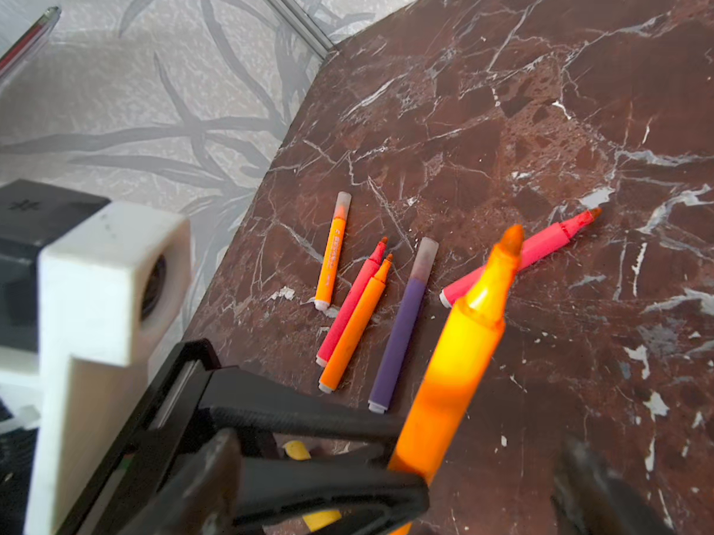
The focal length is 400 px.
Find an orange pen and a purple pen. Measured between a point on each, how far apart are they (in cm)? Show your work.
Orange pen: at (473, 326), depth: about 10.8 cm
Purple pen: at (426, 250), depth: about 33.4 cm
Offset across the image: about 0.9 cm
Depth offset = 33.4 - 10.8 = 22.6 cm
Distance = sqrt(offset across the image^2 + depth offset^2) = sqrt(0.9^2 + 22.6^2) = 22.6 cm
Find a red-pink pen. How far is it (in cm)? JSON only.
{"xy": [540, 245], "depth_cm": 26.6}
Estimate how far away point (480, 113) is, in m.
0.391
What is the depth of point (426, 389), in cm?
12.1
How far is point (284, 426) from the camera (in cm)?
14.0
